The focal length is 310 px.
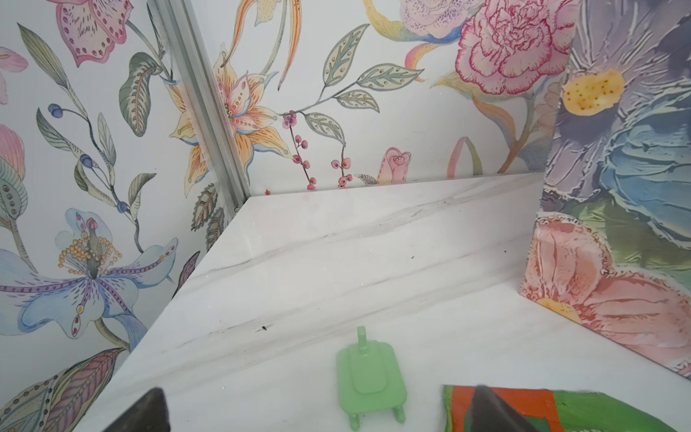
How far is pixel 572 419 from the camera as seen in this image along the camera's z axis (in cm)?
18.0

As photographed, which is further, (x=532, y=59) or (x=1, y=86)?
(x=532, y=59)

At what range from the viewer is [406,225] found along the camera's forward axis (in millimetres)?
377

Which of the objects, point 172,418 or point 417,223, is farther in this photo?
point 417,223

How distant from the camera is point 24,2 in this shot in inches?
9.88

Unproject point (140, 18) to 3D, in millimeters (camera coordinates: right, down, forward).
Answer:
(-259, -231, 375)

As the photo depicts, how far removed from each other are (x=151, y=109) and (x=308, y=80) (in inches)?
8.65

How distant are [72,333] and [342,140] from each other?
409 millimetres

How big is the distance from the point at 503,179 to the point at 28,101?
0.526 meters

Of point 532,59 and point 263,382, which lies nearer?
point 263,382

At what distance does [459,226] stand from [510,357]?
0.163m

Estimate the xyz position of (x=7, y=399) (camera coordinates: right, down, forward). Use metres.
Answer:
(-0.270, 0.137, 0.216)

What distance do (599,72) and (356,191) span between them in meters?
0.316

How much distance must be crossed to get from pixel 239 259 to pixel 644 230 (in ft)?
1.150

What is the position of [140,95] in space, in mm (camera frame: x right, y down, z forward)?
(-256, -140, 369)

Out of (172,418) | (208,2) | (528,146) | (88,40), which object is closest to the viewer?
(172,418)

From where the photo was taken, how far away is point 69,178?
0.277 meters

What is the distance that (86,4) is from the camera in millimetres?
307

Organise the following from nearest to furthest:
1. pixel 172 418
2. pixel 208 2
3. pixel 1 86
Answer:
pixel 172 418 < pixel 1 86 < pixel 208 2

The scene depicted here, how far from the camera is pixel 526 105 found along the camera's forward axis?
0.456 metres

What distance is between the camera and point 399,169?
51.3 cm

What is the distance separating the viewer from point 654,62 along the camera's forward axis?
0.168 meters

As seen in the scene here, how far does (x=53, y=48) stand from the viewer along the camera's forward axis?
272 millimetres
